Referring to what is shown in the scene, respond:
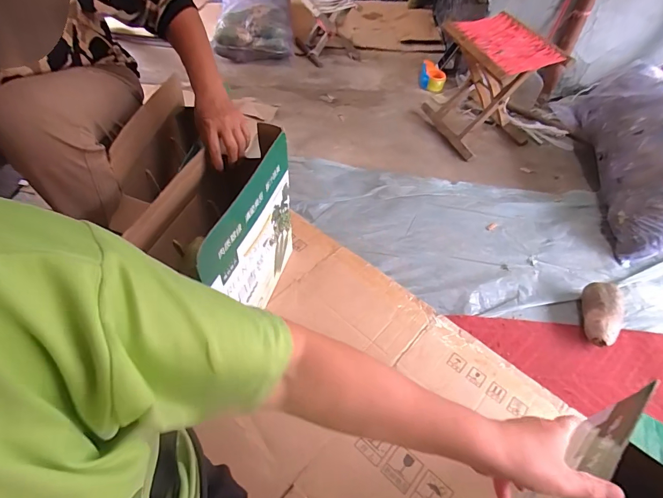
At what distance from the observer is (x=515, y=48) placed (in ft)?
3.82

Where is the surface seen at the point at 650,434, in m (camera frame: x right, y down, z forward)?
(0.406, 0.236, 0.484)

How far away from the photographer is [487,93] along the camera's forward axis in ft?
4.39

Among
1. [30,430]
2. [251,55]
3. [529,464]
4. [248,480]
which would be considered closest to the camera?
[30,430]

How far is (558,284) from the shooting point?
96.7cm

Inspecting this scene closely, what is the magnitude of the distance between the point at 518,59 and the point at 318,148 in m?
0.68

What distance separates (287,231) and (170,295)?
709 millimetres

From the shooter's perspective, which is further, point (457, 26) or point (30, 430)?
point (457, 26)

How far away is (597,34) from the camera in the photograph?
1473 mm

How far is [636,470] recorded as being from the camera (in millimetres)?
564

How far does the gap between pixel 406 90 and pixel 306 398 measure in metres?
1.58

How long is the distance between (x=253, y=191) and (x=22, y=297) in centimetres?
52.1

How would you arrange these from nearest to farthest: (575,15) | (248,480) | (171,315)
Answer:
(171,315) < (248,480) < (575,15)

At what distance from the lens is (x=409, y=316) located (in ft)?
2.91

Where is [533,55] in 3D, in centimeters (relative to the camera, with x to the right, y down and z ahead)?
(59.5, -56.9, 111.8)

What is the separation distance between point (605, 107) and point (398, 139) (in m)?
0.66

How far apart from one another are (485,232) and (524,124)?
2.046ft

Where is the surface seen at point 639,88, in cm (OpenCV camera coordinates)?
(95.9, -50.1, 118.4)

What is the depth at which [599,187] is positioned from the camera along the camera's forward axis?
121.1 centimetres

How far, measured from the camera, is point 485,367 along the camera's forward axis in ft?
2.67

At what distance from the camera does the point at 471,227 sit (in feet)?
3.60

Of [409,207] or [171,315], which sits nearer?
[171,315]

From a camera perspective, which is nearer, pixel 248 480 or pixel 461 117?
pixel 248 480
